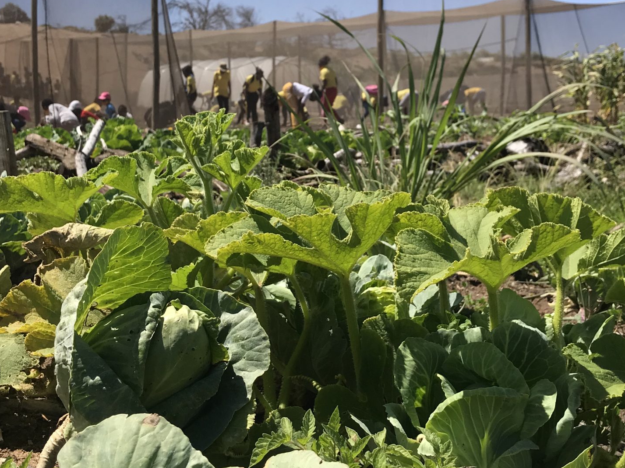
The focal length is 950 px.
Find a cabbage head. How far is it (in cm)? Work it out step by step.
Position in the image: (176, 354)
Endpoints: (154, 406), (194, 310)
Span in the image = sqrt((194 - 154)^2 + (406 - 310)^2) = 104 px
True span: about 20.8 cm
Distance from the camera = focal length * true span / span in the image = 950 * 20.8 / 104 = 190.0 cm
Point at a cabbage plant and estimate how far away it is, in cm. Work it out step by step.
Position in the image: (157, 354)
Endpoints: (56, 336), (264, 370)
Span in the image = sqrt((264 - 56)^2 + (370 - 336)^2) = 211 px
True span: about 42.7 cm
Distance from the camera = focal length * true span / span in the image = 950 * 42.7 / 211 = 192.3 cm
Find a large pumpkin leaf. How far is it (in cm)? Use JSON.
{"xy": [30, 200], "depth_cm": 224.7}
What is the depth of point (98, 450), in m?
1.717
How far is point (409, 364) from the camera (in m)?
1.986
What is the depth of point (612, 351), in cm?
205.0
